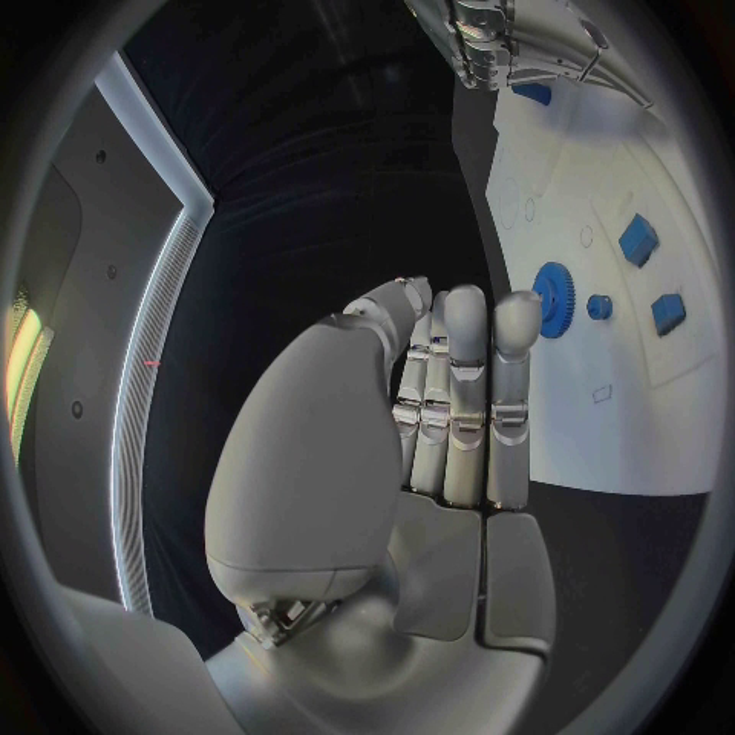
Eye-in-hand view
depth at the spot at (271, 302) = 78.2 cm
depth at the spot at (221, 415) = 74.7 cm
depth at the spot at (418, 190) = 74.5 cm
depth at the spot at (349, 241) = 75.8 cm
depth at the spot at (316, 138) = 88.1 cm
